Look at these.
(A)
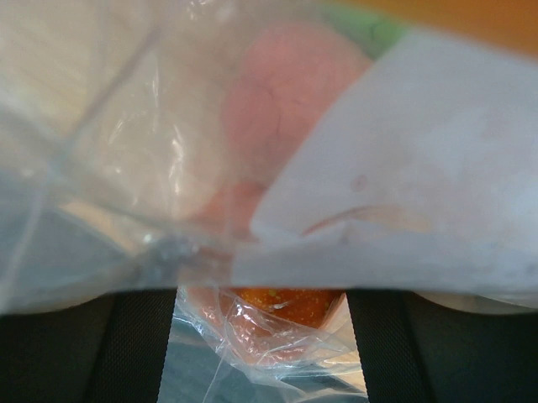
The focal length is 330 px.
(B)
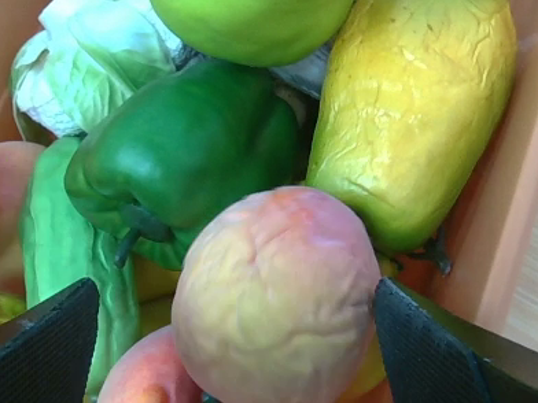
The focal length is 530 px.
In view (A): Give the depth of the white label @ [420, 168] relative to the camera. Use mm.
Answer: 161 mm
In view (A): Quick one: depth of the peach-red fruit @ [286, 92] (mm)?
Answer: 162 mm
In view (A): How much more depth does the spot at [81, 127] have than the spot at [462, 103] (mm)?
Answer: 38 mm
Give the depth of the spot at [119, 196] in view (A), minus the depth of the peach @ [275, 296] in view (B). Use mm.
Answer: 58 mm
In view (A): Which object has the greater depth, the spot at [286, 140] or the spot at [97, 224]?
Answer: the spot at [97, 224]
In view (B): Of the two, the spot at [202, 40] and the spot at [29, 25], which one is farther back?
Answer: the spot at [29, 25]
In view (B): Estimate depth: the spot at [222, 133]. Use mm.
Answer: 186 mm
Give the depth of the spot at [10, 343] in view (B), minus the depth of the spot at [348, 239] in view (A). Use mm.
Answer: -83 mm
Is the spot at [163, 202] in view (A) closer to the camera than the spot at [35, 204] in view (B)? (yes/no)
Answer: yes
